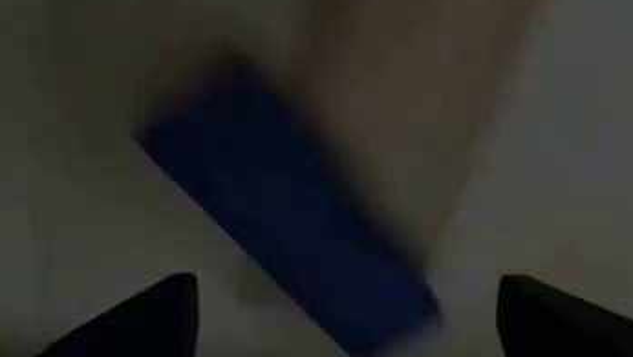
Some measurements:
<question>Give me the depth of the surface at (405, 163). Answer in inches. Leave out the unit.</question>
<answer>5.0</answer>
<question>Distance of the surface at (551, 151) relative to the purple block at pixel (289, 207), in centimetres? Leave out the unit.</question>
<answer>5.7</answer>
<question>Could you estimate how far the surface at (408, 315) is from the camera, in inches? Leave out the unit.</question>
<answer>5.7</answer>
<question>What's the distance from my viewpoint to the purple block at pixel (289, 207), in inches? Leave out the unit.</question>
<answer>4.9</answer>
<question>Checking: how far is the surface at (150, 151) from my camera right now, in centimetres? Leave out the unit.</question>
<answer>11.8</answer>
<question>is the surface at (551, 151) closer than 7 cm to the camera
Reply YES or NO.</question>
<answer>NO</answer>
